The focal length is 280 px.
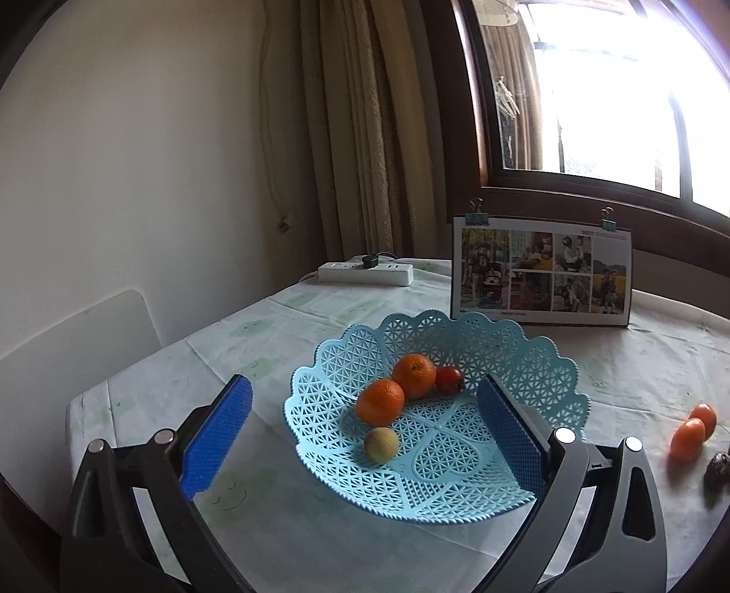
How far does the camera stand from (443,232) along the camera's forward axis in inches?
32.97

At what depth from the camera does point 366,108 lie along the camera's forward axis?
2.135ft

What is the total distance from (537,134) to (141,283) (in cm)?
149.6

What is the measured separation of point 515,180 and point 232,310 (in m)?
0.948

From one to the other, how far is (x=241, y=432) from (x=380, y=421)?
126mm

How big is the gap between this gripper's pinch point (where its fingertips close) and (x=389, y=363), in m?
0.140

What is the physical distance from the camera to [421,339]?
27.6cm

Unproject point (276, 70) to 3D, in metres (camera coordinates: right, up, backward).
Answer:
(-0.273, 0.731, -0.640)

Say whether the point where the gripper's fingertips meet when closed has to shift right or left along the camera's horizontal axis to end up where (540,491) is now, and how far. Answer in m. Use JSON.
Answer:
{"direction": "right", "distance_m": 0.049}

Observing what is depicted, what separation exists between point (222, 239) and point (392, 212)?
1.589 feet

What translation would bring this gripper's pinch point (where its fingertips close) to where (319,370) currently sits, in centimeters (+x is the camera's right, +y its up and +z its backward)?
(-3.5, -2.4, -9.4)

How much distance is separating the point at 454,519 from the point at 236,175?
829mm

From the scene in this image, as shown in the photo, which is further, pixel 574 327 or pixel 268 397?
pixel 574 327

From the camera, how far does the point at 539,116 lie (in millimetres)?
833

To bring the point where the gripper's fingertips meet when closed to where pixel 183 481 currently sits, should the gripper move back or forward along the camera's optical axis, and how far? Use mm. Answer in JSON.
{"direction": "back", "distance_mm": 78}

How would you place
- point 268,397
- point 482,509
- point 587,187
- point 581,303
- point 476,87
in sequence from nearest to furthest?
1. point 482,509
2. point 268,397
3. point 581,303
4. point 587,187
5. point 476,87

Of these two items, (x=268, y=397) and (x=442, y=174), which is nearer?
(x=268, y=397)

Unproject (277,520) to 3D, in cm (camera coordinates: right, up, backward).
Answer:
(-5.7, -14.7, -13.7)

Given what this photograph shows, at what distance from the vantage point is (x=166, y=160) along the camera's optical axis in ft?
1.663

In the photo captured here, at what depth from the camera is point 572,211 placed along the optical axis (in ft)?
1.866

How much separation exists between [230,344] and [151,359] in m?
0.140

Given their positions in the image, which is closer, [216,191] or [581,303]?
[581,303]

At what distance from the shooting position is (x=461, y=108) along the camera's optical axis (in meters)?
0.647

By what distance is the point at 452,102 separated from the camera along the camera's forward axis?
65.1 cm

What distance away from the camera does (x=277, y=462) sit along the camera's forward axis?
0.185m

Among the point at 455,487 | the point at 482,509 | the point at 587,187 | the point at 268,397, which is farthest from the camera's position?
the point at 587,187

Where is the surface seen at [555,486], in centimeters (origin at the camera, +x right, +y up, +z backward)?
(4.6, -4.5, -4.4)
